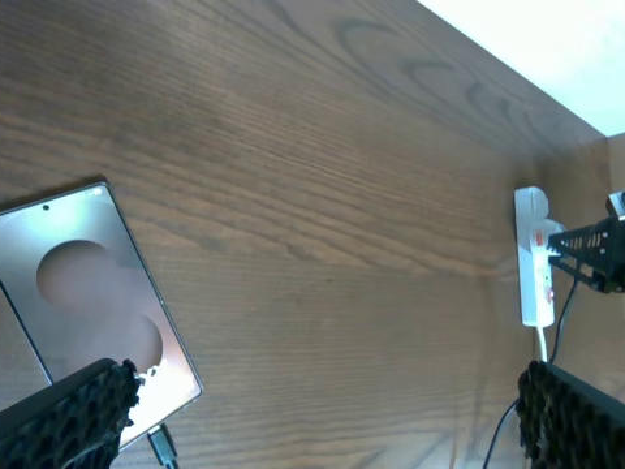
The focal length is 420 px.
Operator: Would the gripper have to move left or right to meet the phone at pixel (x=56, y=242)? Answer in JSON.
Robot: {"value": "left"}
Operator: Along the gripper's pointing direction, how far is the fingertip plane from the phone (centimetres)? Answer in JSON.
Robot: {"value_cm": 16}
